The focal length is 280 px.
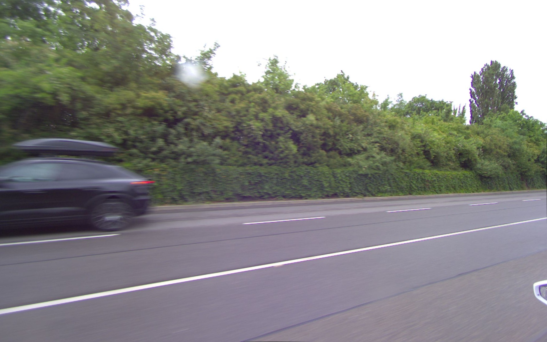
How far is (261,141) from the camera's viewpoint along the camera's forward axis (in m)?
13.1

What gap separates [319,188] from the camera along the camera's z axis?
13950mm

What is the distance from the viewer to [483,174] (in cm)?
2252

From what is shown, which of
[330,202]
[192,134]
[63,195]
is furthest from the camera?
[330,202]

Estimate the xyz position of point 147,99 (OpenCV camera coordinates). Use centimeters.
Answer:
(-470, -258, 1030)

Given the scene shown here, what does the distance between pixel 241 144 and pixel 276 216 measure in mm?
4747

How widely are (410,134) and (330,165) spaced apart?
849cm

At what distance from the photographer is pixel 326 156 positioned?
14807 mm

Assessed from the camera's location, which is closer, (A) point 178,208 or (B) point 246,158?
(A) point 178,208

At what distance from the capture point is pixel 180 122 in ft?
37.0

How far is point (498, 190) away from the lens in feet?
71.3

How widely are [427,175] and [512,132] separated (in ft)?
66.6

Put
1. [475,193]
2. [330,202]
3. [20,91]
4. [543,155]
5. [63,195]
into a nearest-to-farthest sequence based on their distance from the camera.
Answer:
[63,195] → [20,91] → [330,202] → [475,193] → [543,155]

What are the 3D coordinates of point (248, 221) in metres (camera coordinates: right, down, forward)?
(-0.77, 1.30, 7.85)

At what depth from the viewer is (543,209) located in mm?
11466

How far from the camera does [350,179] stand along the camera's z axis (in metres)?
15.1

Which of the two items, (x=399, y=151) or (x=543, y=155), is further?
(x=543, y=155)

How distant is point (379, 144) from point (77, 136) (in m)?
15.6

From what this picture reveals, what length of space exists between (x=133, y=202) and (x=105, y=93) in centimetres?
635

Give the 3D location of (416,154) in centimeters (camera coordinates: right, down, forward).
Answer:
(976, -120, 1943)

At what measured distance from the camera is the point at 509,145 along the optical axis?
85.4 feet

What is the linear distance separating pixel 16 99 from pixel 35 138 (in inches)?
50.5
